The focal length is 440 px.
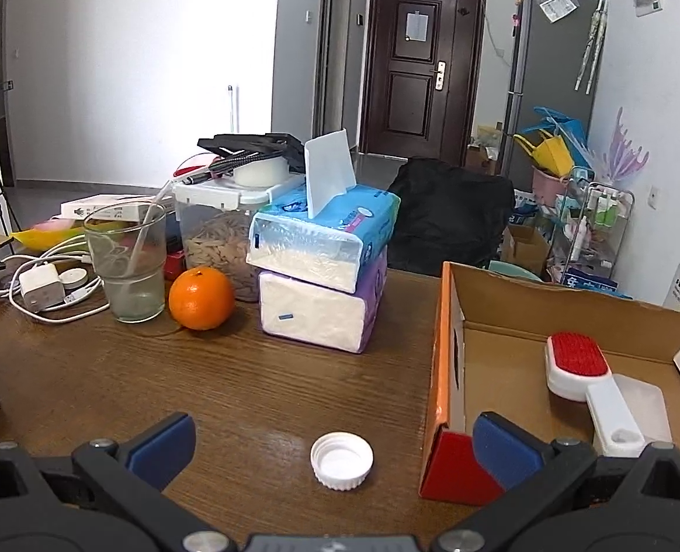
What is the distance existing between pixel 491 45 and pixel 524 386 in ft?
14.57

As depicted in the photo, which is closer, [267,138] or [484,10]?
[267,138]

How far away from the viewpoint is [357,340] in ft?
1.28

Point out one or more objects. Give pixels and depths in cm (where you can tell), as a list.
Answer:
- round orange fruit (201, 299): 39.0 cm
- dark brown door (419, 65): 411.0 cm
- white ribbed plastic bottle cap (342, 458): 27.3 cm
- translucent white plastic lidded container (644, 403): 28.6 cm
- clear drinking glass (125, 264)

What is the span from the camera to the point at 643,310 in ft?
1.28

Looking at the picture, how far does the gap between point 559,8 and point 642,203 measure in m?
1.52

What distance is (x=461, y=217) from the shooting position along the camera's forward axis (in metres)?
1.60

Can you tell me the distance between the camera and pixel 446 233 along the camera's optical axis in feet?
5.29

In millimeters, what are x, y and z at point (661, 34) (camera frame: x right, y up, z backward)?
(1429, 1121, -1332)

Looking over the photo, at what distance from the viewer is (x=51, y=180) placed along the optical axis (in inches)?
128.21

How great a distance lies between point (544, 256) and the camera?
2037 mm

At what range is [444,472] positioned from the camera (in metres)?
0.24

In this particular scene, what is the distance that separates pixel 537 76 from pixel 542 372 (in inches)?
106.19

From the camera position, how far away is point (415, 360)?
15.54 inches

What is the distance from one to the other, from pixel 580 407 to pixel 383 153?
454.0 centimetres

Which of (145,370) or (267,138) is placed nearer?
(145,370)

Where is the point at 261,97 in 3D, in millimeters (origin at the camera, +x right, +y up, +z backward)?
(-475, 1098, -2498)

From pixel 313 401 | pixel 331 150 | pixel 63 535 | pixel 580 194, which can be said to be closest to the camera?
pixel 63 535
